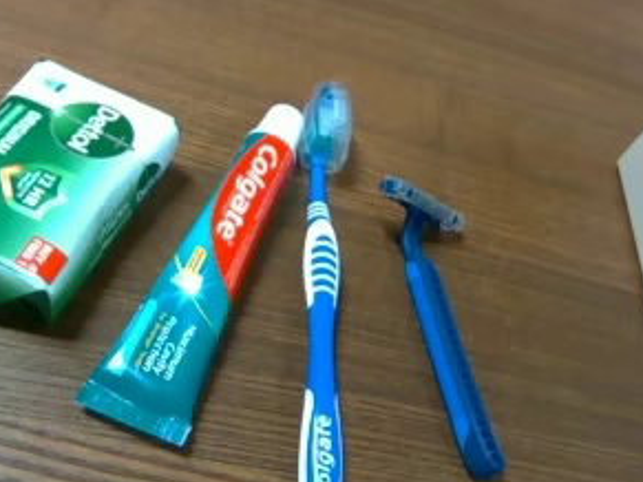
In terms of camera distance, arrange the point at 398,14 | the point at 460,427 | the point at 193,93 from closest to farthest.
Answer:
1. the point at 460,427
2. the point at 193,93
3. the point at 398,14

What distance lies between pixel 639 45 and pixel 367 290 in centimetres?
29.1

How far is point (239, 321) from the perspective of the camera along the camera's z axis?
0.804 feet

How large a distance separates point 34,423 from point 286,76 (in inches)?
7.68

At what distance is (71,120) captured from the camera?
0.242 meters

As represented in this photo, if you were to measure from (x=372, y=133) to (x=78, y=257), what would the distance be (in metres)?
0.156

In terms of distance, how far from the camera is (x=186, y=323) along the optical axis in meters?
0.225

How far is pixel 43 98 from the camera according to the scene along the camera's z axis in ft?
0.800

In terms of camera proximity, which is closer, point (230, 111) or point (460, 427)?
point (460, 427)

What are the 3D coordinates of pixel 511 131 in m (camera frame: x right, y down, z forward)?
(0.093, -0.053, 0.359)

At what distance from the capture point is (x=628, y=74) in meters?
0.428

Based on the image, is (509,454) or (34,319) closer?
(34,319)

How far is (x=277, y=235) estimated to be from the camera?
0.900ft

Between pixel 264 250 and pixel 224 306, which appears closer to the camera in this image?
pixel 224 306

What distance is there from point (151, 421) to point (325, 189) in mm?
118

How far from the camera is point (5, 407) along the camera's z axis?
0.203m

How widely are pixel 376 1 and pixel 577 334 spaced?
0.210 m

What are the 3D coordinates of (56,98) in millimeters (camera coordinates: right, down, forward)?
(-91, -48, 245)

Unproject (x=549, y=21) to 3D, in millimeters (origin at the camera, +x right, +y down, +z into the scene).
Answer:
(135, -130, 439)

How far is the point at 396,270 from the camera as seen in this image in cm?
28.1

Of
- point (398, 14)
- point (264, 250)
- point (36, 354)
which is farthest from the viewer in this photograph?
point (398, 14)

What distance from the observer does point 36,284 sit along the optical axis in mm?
204

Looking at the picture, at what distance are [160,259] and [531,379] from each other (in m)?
0.144
